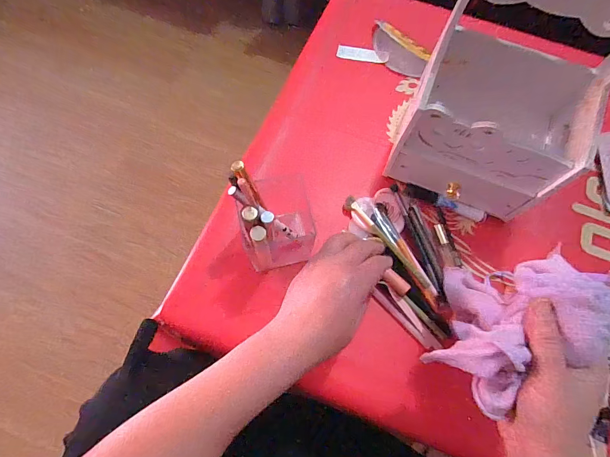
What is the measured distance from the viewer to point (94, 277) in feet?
2.68

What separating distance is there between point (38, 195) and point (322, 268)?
0.94 meters

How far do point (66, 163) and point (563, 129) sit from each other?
111.1cm

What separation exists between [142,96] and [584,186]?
1.11 metres

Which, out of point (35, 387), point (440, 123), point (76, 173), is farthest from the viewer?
point (76, 173)

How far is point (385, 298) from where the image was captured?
1.366ft

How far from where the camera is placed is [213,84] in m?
1.12

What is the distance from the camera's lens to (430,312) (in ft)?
1.32

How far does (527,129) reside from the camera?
439mm

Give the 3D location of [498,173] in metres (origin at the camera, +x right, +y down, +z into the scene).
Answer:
(0.222, -0.064, 0.392)

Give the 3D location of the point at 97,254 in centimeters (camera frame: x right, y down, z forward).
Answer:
(-50.9, 6.5, 83.7)

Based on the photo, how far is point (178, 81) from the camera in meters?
1.09

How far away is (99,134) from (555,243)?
112.1 centimetres

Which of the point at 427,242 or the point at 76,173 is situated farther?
the point at 76,173

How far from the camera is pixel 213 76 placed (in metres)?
1.13

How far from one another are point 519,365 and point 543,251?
25.4 cm

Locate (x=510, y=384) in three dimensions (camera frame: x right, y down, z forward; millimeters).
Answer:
(165, 126, 275)

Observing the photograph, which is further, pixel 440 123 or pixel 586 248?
pixel 586 248

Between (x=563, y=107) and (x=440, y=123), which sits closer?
(x=440, y=123)

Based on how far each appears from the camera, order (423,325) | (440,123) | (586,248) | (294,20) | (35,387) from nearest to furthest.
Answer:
(440,123)
(423,325)
(586,248)
(35,387)
(294,20)

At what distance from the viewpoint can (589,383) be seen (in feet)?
0.85

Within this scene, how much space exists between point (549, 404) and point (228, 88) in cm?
113.0

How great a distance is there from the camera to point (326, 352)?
0.984ft
